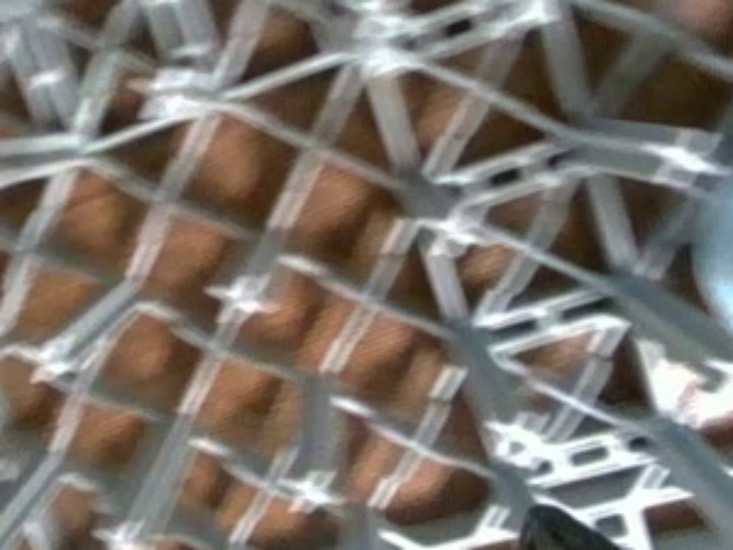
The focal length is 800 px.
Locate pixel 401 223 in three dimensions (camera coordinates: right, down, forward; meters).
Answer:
(0.011, -0.018, 0.276)

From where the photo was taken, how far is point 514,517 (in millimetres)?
273

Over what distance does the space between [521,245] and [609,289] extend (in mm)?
31

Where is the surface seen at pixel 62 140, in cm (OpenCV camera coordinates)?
(-10.4, -4.6, 25.8)

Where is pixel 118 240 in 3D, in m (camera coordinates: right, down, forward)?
(-0.091, -0.013, 0.282)

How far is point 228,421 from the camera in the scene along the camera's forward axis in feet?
0.991

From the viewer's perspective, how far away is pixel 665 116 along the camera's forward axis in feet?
0.910

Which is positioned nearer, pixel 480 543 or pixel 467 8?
pixel 467 8

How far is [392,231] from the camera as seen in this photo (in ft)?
0.921

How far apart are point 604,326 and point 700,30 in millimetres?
99

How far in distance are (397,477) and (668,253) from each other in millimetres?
120

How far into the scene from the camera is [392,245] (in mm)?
279

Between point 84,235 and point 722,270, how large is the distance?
0.689ft

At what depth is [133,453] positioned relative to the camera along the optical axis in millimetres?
303

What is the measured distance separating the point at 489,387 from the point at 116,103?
15.4 cm

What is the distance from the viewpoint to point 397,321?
0.956ft

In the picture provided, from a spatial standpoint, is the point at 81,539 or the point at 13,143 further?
the point at 81,539

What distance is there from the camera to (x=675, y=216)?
0.277 meters

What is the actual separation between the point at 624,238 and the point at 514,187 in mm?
40

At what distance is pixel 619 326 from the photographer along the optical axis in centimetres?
28.7
